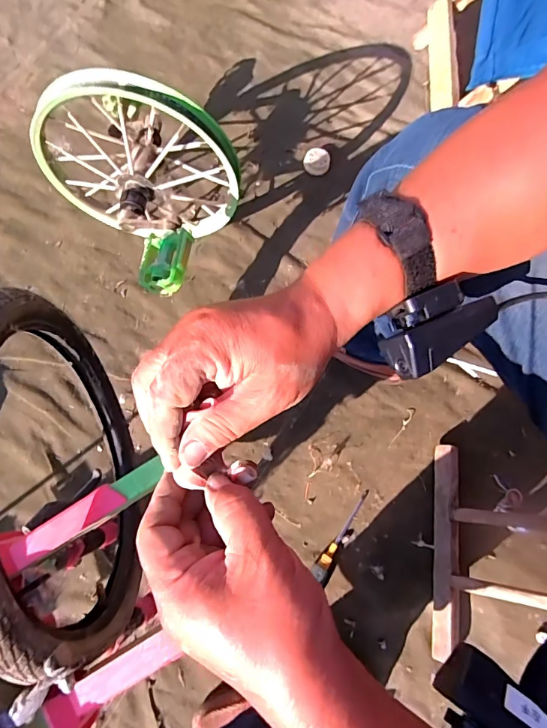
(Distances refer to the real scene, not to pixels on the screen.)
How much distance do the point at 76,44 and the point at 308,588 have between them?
3.804 ft

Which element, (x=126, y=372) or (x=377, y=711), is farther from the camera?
(x=126, y=372)

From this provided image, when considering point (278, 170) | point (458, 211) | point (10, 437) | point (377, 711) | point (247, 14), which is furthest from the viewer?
point (247, 14)

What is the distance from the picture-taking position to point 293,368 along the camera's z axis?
23.6 centimetres

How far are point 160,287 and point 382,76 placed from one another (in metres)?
0.780

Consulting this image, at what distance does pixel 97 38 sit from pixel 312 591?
3.885 feet

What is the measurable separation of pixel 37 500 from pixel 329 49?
111.2 centimetres

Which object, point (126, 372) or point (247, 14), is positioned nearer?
point (126, 372)

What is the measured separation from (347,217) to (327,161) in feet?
1.630

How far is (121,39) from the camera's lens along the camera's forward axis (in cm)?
94.7

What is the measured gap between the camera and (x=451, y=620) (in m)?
0.646

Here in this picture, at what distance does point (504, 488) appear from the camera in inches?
28.91

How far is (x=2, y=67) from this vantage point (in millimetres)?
884

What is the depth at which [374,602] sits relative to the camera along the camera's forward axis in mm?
675

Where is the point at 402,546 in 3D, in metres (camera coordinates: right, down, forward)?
(0.208, 0.300, 0.703)

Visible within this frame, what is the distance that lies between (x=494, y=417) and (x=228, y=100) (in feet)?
2.743

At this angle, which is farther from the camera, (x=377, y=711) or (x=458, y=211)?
(x=458, y=211)

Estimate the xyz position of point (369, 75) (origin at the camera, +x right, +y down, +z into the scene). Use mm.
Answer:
(205, -631, 980)

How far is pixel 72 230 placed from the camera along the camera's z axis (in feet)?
2.587

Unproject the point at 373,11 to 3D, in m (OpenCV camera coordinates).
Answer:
(0.225, -0.815, 1.043)

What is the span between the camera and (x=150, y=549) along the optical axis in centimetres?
22.0

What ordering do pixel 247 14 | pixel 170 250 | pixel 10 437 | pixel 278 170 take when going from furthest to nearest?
1. pixel 247 14
2. pixel 278 170
3. pixel 10 437
4. pixel 170 250

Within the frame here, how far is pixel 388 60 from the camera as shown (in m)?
1.005
